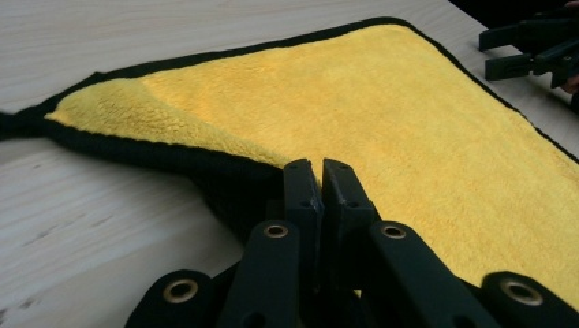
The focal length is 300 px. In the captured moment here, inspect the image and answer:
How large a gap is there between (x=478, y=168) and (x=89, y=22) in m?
0.30

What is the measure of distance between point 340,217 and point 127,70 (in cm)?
16.5

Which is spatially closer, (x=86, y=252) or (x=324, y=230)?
(x=324, y=230)

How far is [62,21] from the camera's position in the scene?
19.0cm

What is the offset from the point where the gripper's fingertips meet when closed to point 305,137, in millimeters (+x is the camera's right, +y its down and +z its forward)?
(0, -25, 77)

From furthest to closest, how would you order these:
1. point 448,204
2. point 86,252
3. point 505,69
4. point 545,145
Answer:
point 505,69 > point 545,145 > point 448,204 > point 86,252

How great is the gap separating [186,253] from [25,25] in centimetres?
17.5

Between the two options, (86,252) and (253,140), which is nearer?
(86,252)

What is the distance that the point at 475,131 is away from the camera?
0.853ft

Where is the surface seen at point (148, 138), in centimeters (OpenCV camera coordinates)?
(-6.4, -1.2, 13.3)

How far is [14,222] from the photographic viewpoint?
0.382ft

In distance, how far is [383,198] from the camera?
181mm

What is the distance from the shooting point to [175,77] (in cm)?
18.9

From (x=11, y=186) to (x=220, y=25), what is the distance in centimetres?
18.1

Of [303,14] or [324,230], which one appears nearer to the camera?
[324,230]

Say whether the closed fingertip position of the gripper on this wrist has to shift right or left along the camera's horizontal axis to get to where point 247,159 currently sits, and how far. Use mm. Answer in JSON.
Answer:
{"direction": "left", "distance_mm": 29}

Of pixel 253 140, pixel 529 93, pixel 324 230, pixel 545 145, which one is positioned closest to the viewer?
pixel 324 230

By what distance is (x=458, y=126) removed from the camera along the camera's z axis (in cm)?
25.6

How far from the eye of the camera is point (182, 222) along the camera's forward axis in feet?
0.45

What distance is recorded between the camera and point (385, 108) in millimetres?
237

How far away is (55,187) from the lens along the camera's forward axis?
0.13 metres

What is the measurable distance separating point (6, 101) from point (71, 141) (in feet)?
0.14

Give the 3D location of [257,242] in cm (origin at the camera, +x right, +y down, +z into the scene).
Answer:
(-0.7, 1.8, 6.7)

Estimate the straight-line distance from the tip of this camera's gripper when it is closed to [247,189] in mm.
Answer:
37

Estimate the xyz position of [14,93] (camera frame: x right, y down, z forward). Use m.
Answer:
(-0.140, -0.036, 0.149)

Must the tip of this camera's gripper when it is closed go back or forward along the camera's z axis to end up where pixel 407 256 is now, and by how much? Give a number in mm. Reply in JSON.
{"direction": "back", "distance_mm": 51}

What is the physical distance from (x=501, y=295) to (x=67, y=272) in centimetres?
13.7
